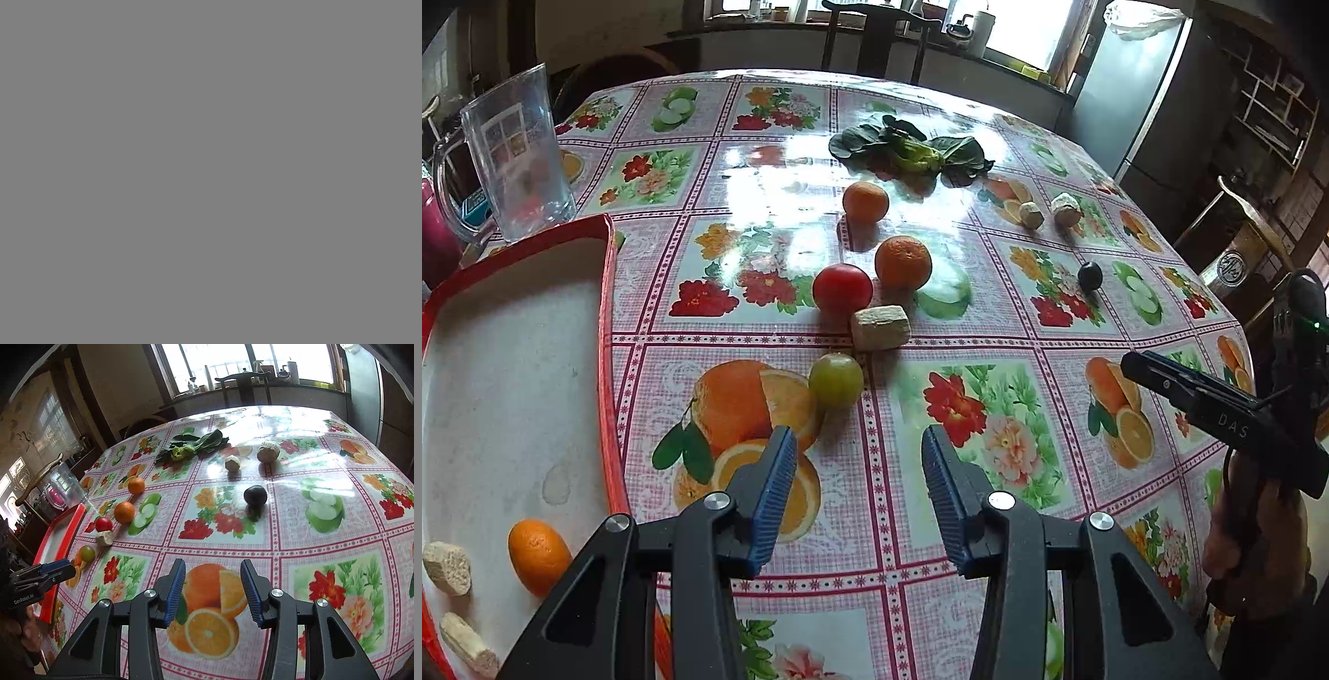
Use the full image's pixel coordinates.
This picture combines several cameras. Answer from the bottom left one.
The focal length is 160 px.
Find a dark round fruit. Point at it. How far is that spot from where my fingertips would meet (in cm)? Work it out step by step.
Where the fingertips would meet: pixel (212, 565), depth ≈ 12.9 cm
Dark round fruit: pixel (255, 495), depth ≈ 17.6 cm
Ahead = object depth - fingertip depth = 17.6 - 12.9 = 4.7 cm
Right of the fingertips ≈ 4.9 cm
Down from the fingertips ≈ -6.7 cm
Straight-line distance = sqrt(ahead^2 + right^2 + down^2) = sqrt(4.7^2 + 4.9^2 + (-6.7)^2) = 9.5 cm
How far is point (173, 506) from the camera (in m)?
0.228
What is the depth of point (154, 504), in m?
0.246
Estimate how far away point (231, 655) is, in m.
0.094
